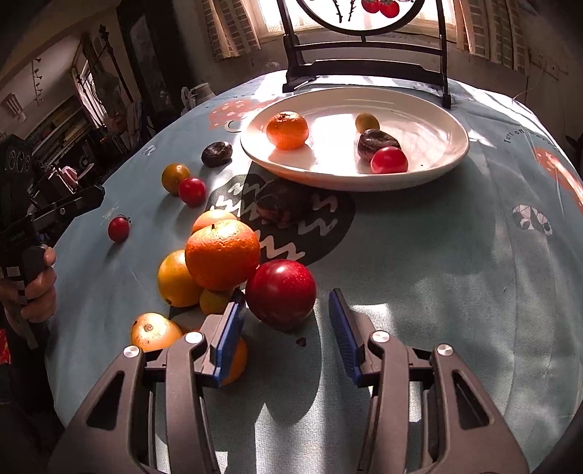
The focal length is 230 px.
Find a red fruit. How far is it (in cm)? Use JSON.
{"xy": [280, 293], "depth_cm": 10.7}
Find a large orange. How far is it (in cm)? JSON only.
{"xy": [221, 254], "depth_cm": 11.1}
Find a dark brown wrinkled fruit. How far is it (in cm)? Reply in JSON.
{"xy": [371, 140], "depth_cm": 17.9}
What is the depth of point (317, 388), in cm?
10.0
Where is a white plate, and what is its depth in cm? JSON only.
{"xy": [434, 142], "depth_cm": 19.9}
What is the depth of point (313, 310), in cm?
13.1
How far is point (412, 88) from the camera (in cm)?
36.2
